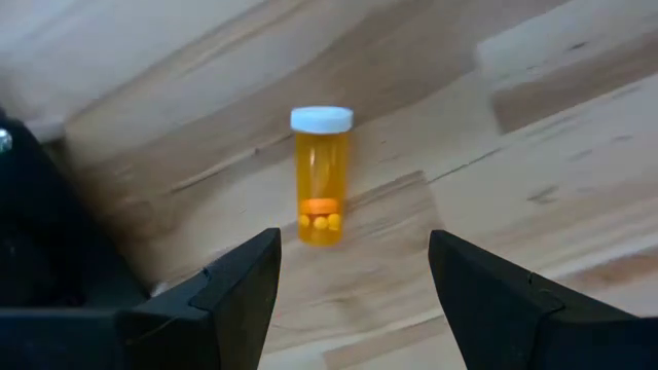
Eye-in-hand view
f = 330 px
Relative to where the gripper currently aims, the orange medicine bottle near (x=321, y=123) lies 1.4 cm to the left and 3.3 cm up.
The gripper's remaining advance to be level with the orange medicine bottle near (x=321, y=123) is 4.5 cm.
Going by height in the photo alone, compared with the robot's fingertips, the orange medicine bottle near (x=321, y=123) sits higher.
